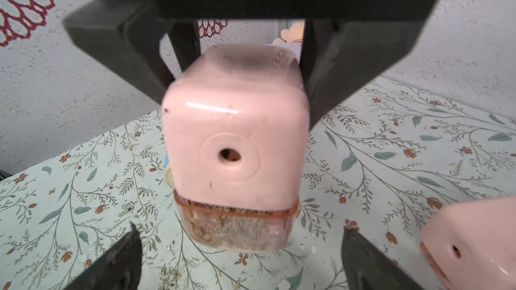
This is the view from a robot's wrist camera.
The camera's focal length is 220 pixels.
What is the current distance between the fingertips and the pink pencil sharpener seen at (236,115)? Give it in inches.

My estimate: 2 inches.

